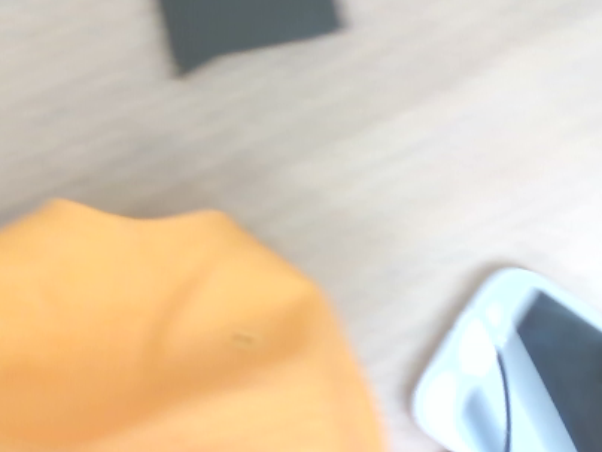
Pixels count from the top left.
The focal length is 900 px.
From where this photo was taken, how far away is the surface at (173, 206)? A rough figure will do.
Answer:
Estimated at 32 cm.
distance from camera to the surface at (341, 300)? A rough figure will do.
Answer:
It's roughly 33 cm from the lens.
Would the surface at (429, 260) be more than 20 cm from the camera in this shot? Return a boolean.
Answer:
true
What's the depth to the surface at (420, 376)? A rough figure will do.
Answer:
Maybe 32 cm.
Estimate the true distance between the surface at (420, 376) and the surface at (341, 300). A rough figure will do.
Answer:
4 cm or so.
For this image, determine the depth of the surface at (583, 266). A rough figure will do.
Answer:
Maybe 33 cm.
